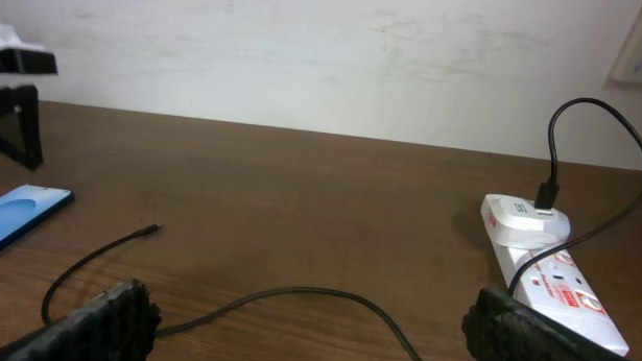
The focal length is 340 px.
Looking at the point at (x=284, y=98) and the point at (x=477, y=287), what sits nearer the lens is the point at (x=477, y=287).
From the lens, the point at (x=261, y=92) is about 607 millimetres away.
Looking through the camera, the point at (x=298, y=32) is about 544 millimetres away.
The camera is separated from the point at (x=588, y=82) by 510 millimetres.
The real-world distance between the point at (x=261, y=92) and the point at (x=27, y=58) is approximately 333 millimetres.
